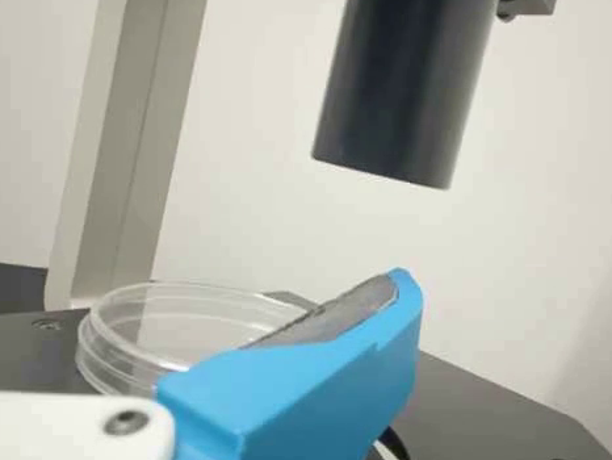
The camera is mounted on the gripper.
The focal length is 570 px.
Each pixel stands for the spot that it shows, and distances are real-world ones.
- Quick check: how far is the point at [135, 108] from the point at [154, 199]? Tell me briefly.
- roughly 35 millimeters
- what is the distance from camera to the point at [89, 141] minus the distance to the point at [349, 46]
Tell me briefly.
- My estimate is 66 millimeters.
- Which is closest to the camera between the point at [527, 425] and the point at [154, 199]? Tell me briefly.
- The point at [527, 425] sits closer.
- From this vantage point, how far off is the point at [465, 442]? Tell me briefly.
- Around 139 millimeters.
